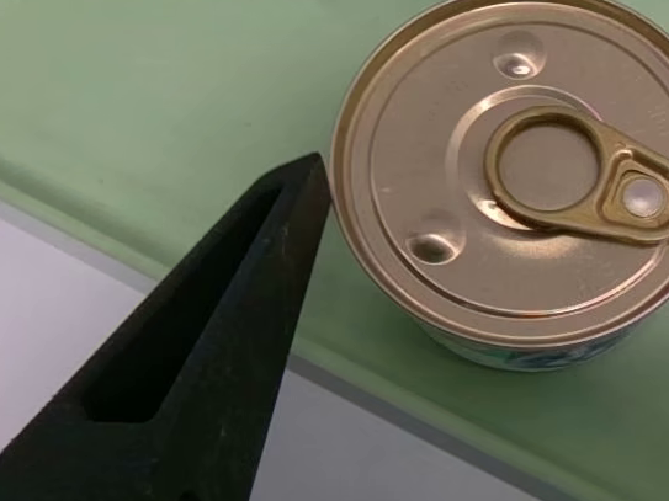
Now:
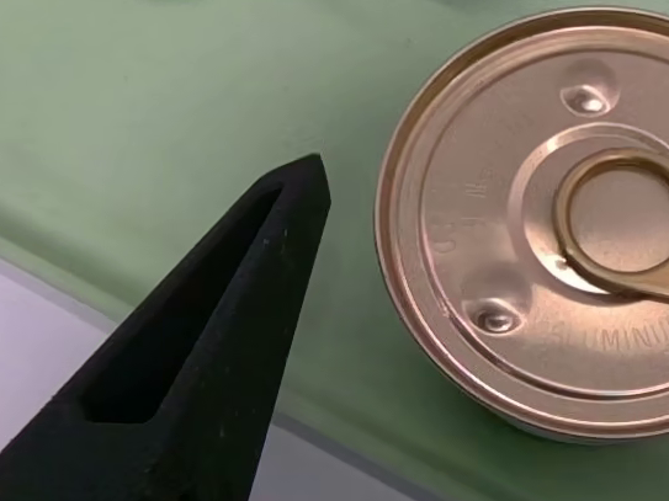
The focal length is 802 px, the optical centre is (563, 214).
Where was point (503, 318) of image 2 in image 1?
[439, 251]
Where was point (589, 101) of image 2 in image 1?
[519, 67]
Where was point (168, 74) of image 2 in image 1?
[162, 49]
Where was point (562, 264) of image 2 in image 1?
[492, 205]
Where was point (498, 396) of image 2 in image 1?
[434, 315]
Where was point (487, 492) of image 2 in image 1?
[439, 411]
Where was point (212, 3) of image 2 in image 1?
out of view
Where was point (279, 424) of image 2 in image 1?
hidden
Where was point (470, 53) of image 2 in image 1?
[416, 25]
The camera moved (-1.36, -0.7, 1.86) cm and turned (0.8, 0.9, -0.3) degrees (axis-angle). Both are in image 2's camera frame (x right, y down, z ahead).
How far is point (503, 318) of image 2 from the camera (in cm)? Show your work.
In image 1: (439, 251)
Lens distortion: small
Without the rotation = (439, 251) rotated by (-0.8, -0.9, 0.3) degrees = (426, 262)
Shift in x = 426 - 503 = -77 px
Pixels from centre = 426 - 563 = -137 px
Depth = (focal length × move right - pixels from centre × move ahead) / shift = (802 × (-1.36) - (-137) × 1.86) / (-77) = (-1090.72 - (-254.82)) / (-77) = -835.9 / (-77) = 10.9 cm
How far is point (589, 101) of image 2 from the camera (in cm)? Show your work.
In image 1: (519, 67)
Lens distortion: small
Without the rotation = (519, 67) rotated by (-0.8, -0.9, 0.3) degrees = (507, 78)
Shift in x = 507 - 589 = -82 px
Pixels from centre = 507 - 563 = -56 px
Depth = (focal length × move right - pixels from centre × move ahead) / shift = (802 × (-1.36) - (-56) × 1.86) / (-82) = (-1090.72 - (-104.16)) / (-82) = -986.56 / (-82) = 12.0 cm
